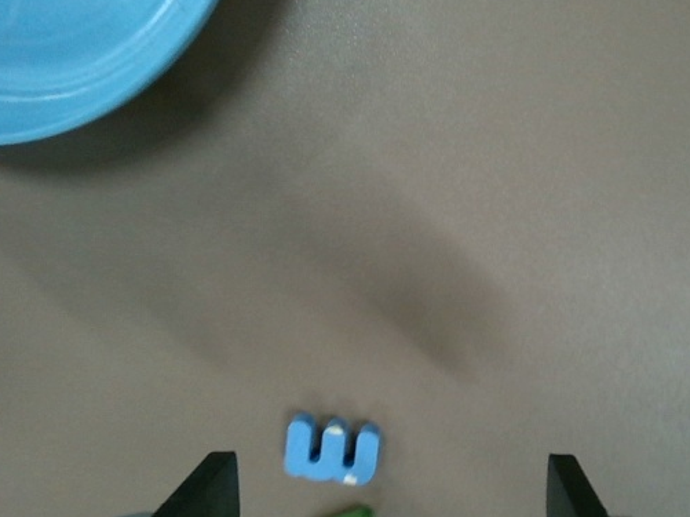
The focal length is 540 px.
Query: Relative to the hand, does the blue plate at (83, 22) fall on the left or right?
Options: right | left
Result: left
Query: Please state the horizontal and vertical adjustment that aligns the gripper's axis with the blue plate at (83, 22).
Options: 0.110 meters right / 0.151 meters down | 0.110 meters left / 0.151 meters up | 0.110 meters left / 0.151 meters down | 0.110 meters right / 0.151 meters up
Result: 0.110 meters left / 0.151 meters up
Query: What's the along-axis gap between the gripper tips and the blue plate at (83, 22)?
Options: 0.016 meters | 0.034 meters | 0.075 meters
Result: 0.034 meters
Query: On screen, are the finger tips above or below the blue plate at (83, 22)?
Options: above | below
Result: below
